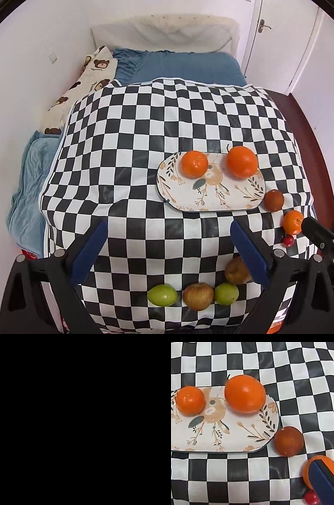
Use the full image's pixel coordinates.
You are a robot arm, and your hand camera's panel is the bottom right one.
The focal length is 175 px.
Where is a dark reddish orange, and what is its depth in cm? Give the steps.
Location: (288, 440)
Edges: (274, 447), (303, 436)
Apparent size = √((303 - 274)² + (447 - 436)²) = 31 px
True size ≈ 5.6 cm
Depth = focal length × true size / apparent size = 175 × 5.6 / 31 = 31.6 cm
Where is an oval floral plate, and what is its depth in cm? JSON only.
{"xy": [217, 440], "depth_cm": 34.9}
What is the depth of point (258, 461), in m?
0.316
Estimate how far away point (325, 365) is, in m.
0.373
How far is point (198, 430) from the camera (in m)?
0.365
